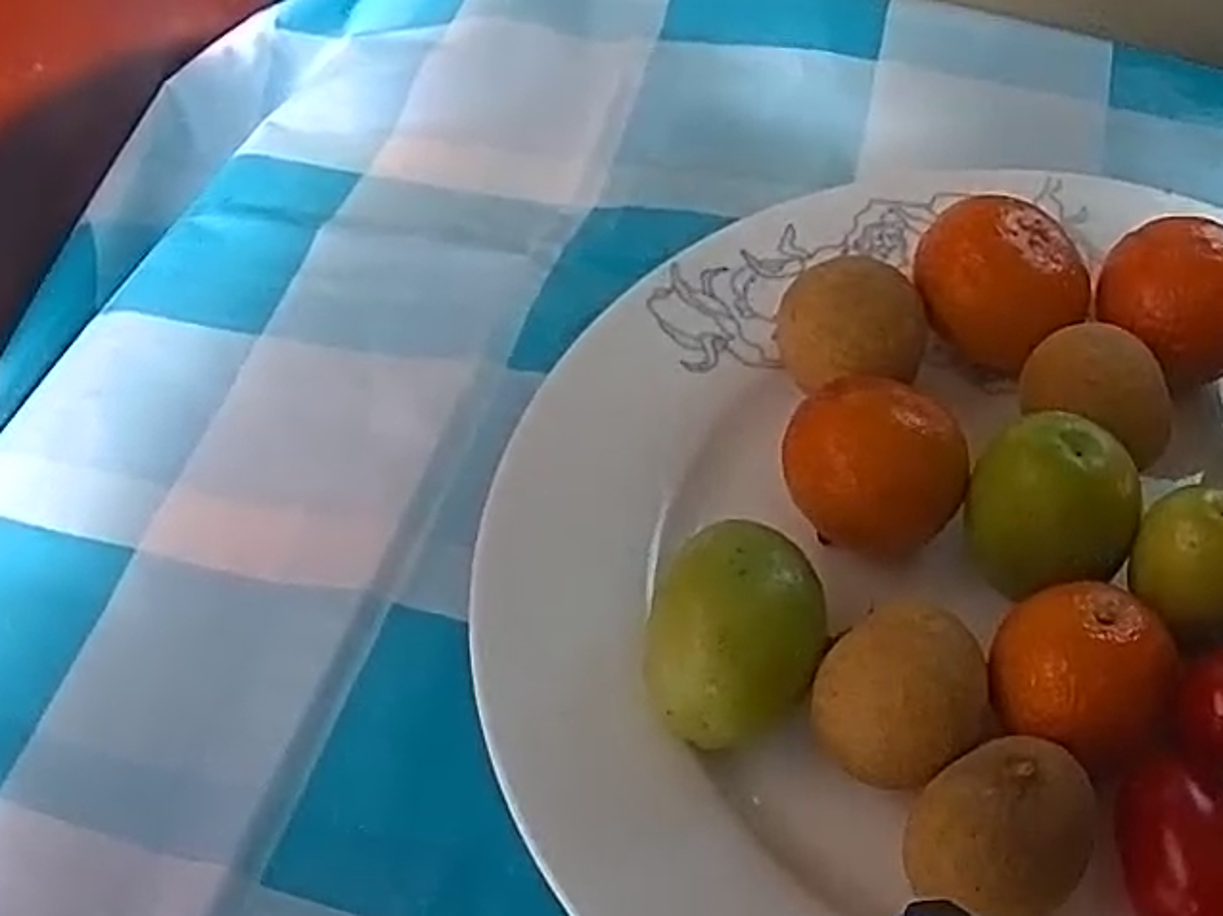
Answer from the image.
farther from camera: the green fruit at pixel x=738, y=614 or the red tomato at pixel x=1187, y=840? The green fruit.
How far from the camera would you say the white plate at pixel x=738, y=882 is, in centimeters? 20.3 cm.
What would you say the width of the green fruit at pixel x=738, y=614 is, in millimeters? 26 mm.
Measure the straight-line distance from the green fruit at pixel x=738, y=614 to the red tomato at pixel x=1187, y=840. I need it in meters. 0.074 m.
